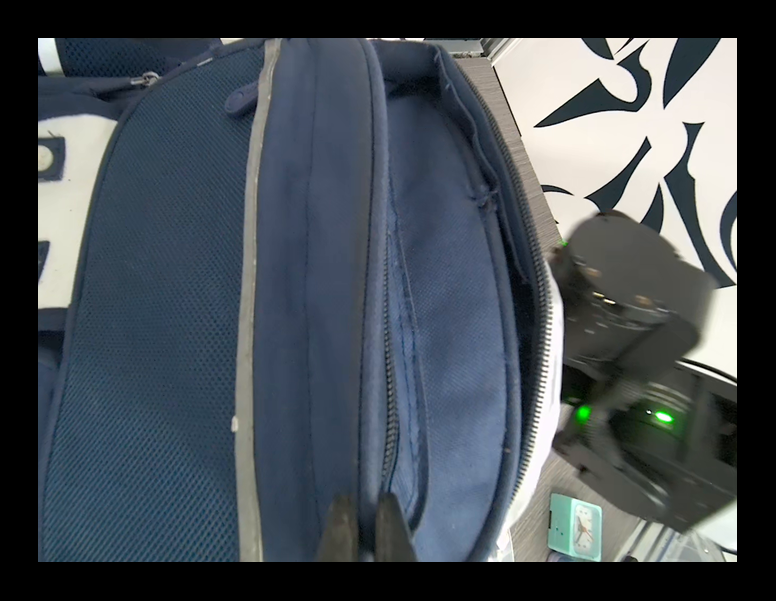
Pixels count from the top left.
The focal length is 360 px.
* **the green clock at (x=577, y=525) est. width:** 3 inches
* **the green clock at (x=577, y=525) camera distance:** 17 inches
